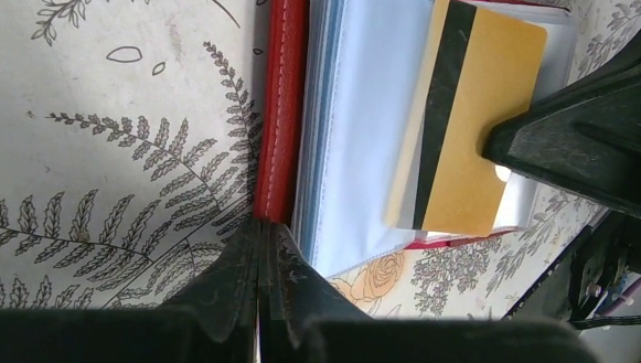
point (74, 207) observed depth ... 4.3 in
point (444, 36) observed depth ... 6.6 in
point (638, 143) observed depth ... 7.6 in
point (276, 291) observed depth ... 3.4 in
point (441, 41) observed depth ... 6.6 in
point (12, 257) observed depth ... 4.1 in
